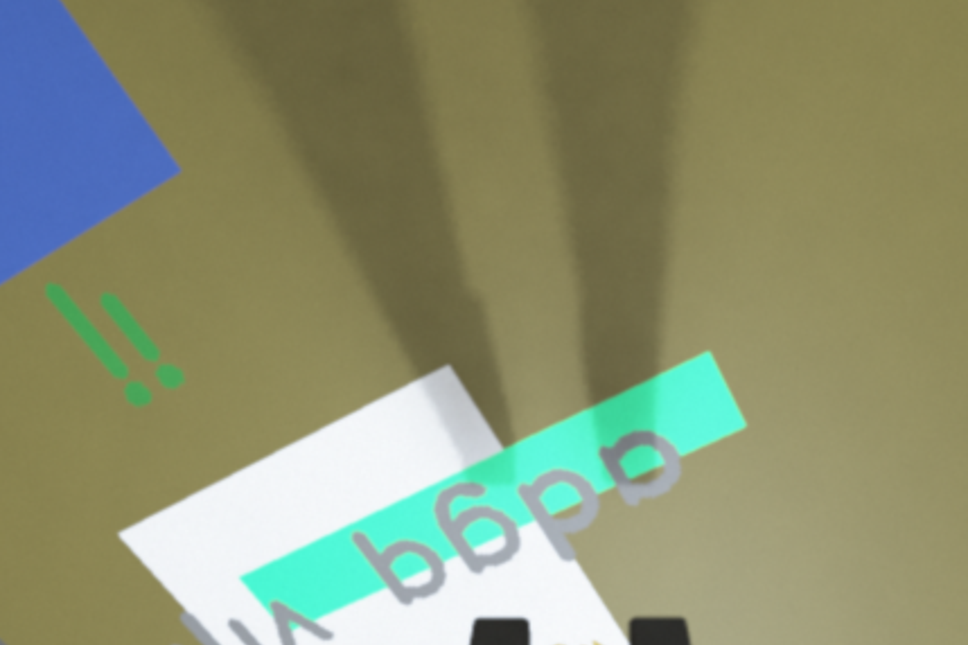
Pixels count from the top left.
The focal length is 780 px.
The in-plane displacement between the gripper axis and the box seen at [572, 364] amounts to 0.001 metres to the left and 0.028 metres up.
Relative to the end effector, the spot at [838, 183] falls on the right.
The forward distance from the fingertips along the gripper's pointing direction to the box seen at [572, 364] is 0.017 metres.
To aim the arm at the spot at [628, 436], jog it 0.006 metres to the right and 0.018 metres up.
